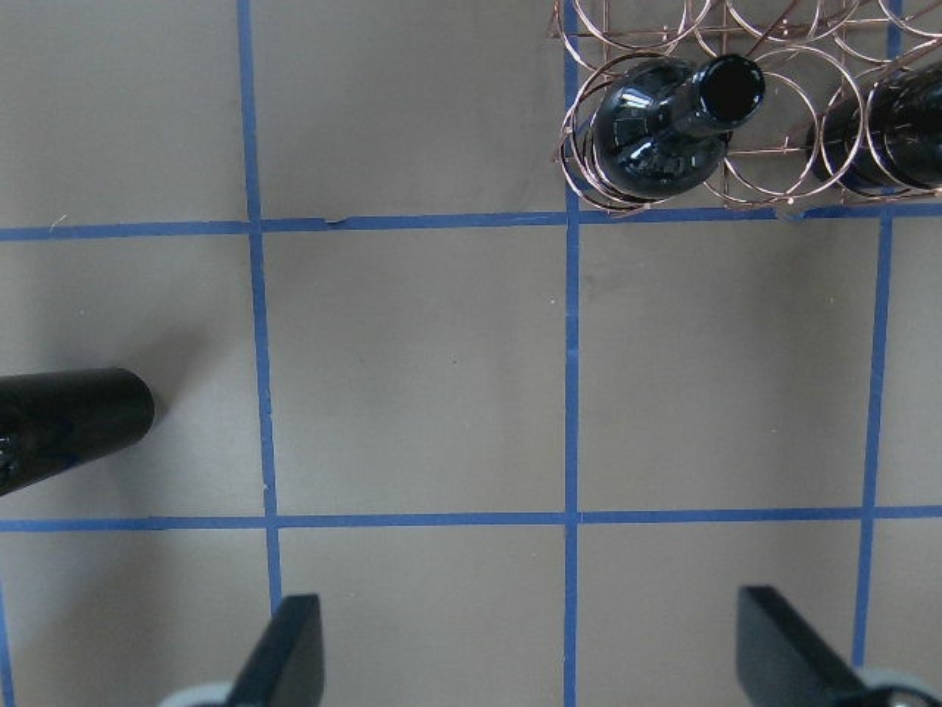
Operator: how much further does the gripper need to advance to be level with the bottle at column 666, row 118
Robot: 172 mm more.
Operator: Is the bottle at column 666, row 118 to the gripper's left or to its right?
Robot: Right for the bottle at column 666, row 118.
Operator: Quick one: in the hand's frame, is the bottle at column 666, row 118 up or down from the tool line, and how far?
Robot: Move 153 mm up.
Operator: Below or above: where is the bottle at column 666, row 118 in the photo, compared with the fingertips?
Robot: The bottle at column 666, row 118 appears above the fingertips in the photo.
